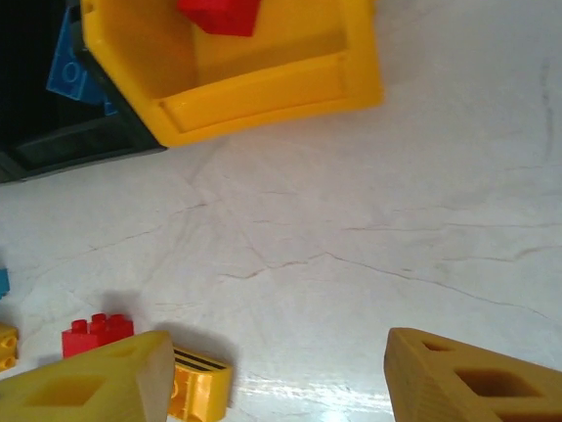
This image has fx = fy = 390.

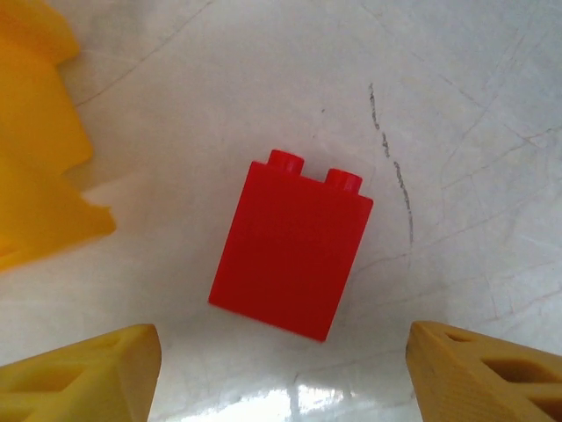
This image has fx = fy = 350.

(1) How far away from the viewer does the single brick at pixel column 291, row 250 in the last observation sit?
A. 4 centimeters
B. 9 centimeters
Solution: B
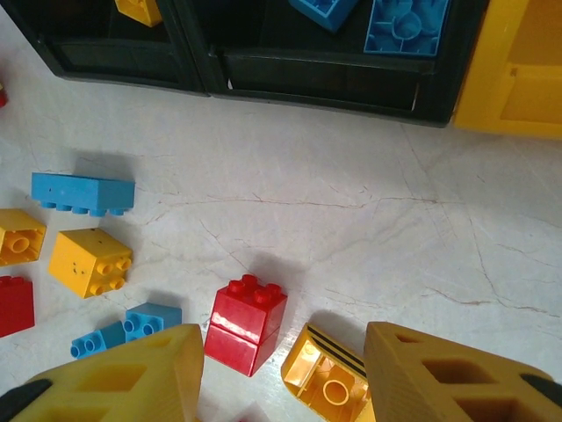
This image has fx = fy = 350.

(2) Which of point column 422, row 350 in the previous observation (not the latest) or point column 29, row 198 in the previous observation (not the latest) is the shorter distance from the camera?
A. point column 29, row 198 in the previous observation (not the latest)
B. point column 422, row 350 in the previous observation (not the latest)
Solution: A
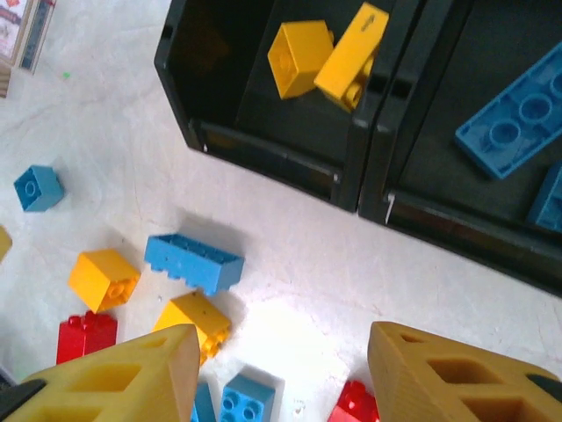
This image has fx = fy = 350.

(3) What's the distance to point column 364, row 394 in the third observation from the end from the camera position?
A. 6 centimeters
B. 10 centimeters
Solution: B
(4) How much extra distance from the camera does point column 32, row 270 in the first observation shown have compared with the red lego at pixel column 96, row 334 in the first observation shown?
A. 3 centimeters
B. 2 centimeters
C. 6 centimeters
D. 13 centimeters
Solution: C
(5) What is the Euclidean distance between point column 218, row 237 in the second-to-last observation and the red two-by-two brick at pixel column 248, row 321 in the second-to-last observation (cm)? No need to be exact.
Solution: 6 centimeters
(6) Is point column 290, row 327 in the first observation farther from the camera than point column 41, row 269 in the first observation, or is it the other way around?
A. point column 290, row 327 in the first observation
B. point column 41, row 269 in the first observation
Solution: B
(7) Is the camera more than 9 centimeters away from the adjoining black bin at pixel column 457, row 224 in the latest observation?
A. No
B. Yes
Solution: B
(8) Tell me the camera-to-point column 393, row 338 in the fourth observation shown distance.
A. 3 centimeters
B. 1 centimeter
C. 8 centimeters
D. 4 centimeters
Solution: C
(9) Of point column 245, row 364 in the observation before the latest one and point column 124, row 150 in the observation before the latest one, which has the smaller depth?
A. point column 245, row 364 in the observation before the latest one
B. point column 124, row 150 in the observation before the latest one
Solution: A
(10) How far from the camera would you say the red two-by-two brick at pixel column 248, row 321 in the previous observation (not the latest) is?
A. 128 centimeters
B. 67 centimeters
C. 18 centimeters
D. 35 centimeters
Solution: C
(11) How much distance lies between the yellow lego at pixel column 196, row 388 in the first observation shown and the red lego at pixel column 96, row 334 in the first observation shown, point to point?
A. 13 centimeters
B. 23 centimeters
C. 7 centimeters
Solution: C
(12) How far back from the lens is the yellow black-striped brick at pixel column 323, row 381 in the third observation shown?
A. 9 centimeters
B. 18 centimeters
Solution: B
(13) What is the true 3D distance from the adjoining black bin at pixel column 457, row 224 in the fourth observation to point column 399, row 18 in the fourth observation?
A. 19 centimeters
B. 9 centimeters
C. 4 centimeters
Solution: B
